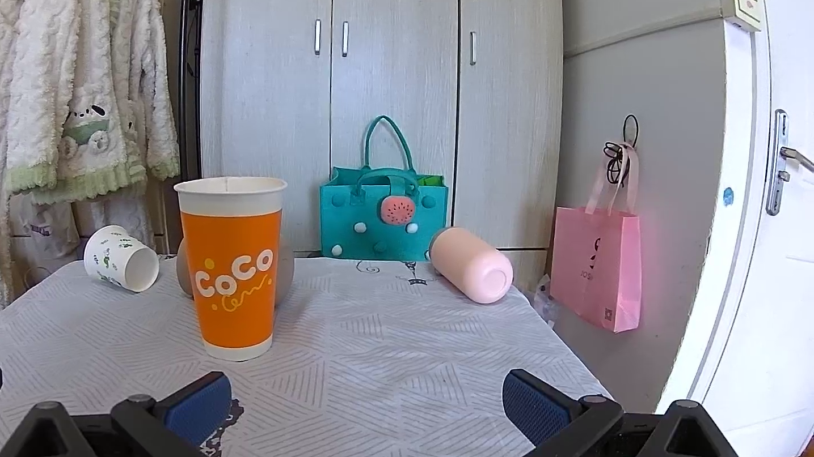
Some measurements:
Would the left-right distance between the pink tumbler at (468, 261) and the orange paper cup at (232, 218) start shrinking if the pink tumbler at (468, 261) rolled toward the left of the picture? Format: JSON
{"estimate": "yes"}
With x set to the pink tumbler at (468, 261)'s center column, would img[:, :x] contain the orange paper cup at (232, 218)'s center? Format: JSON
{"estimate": "yes"}
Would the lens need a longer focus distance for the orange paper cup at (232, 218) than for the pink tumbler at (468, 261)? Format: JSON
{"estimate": "no"}
